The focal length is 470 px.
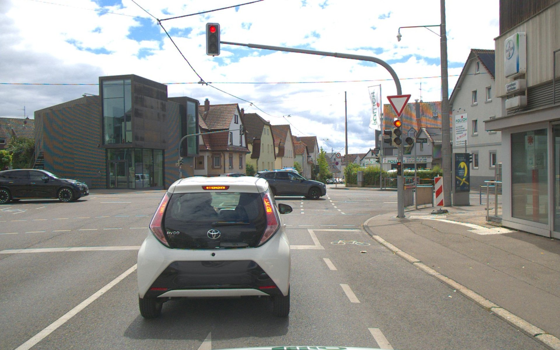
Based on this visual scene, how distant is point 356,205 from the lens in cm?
2387

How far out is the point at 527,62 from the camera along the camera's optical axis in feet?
33.6

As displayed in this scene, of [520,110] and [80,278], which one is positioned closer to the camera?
[80,278]

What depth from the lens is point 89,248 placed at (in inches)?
387

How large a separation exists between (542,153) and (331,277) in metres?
6.05

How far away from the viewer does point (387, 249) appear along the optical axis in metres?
9.87

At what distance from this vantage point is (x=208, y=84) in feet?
101

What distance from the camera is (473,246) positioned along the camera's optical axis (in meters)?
9.46

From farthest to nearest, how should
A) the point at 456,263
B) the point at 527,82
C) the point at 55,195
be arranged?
1. the point at 55,195
2. the point at 527,82
3. the point at 456,263

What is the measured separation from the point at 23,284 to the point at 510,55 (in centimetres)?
1049

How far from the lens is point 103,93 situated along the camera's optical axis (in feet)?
140

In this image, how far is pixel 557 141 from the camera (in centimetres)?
952

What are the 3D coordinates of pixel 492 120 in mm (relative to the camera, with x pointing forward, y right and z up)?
(11685, 5152, 1215)

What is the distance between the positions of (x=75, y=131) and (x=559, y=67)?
42.9 meters

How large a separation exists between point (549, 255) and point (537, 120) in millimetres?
2801

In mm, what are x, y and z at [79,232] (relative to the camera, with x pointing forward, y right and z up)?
(12769, -5563, -1564)

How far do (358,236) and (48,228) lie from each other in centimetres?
918

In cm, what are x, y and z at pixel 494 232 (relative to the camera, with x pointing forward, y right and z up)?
(1113, 495, -135)

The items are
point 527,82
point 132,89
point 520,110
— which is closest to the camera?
point 527,82

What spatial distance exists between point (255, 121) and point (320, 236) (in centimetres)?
6752

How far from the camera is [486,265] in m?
7.74

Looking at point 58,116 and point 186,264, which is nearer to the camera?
point 186,264
